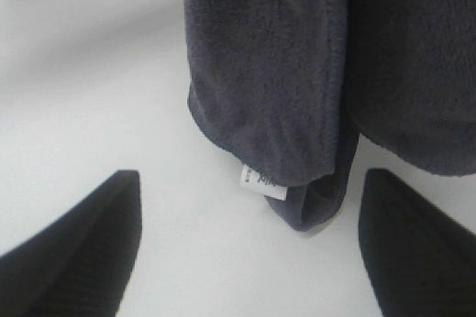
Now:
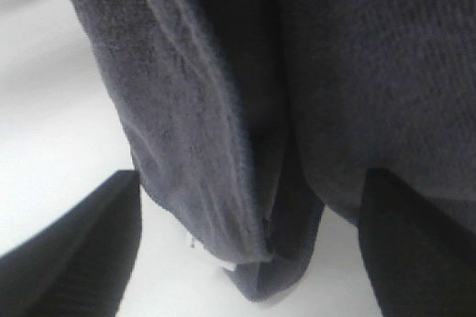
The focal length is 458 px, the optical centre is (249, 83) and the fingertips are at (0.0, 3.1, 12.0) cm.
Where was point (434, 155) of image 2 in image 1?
[475, 79]
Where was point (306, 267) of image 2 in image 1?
[340, 204]
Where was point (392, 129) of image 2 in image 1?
[445, 56]
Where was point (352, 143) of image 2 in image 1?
[409, 71]
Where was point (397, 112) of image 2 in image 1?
[452, 40]
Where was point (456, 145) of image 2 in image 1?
out of view
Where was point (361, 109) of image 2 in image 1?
[422, 38]
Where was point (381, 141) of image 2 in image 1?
[434, 67]
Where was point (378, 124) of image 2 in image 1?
[434, 51]
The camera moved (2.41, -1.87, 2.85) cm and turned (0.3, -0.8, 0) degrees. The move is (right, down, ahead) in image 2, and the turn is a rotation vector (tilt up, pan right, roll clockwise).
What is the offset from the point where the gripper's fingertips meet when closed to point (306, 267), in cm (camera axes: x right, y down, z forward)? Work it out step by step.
Match in image 1: (340, 204)
Lens distortion: small
Corrected for the turn = (340, 204) rotated by (-0.3, 0.8, 0) degrees = (347, 207)
Parallax in y = 207 - 267 = -60 px
Pixels from centre = 207 - 83 = 124 px
Depth = (focal length · move down - pixels from centre · move ahead) / parallax = (458 · (-1.87) - 124 · 2.85) / (-60) = (-856.46 - 353.4) / (-60) = -1209.86 / (-60) = 20.2 cm
Right of the camera = (x - centre x) · depth / focal length = (306 - 249) · 20.2 / 458 = 2.5 cm
Down from the camera = (y - centre y) · depth / focal length = (267 - 83) · 20.2 / 458 = 8.1 cm
Offset = (right, down, depth) - fingertips = (2.5, 8.1, 20.2) - (0.0, 3.1, 12.0) = (2.5, 5.0, 8.2) cm
Between the fingers? no
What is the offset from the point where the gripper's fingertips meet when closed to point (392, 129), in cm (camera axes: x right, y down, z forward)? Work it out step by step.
Match in image 1: (445, 56)
Lens distortion: small
Corrected for the turn = (445, 56) rotated by (-0.3, 0.8, 0) degrees = (453, 58)
Parallax in y = 58 - 129 = -71 px
Pixels from centre = 58 - 83 = -25 px
Depth = (focal length · move down - pixels from centre · move ahead) / parallax = (458 · (-1.87) - (-25) · 2.85) / (-71) = (-856.46 - (-71.25)) / (-71) = -785.21 / (-71) = 11.1 cm
Right of the camera = (x - centre x) · depth / focal length = (392 - 249) · 11.1 / 458 = 3.5 cm
Down from the camera = (y - centre y) · depth / focal length = (129 - 83) · 11.1 / 458 = 1.1 cm
Offset = (right, down, depth) - fingertips = (3.5, 1.1, 11.1) - (0.0, 3.1, 12.0) = (3.5, -2.0, -0.9) cm
Between the fingers? no
